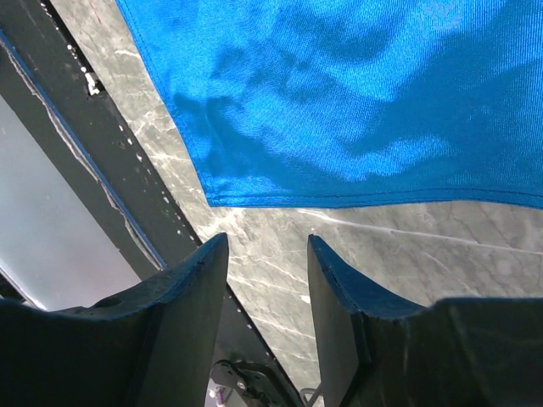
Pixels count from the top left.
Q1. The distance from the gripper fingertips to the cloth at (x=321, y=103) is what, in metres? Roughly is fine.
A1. Looks like 0.08 m.

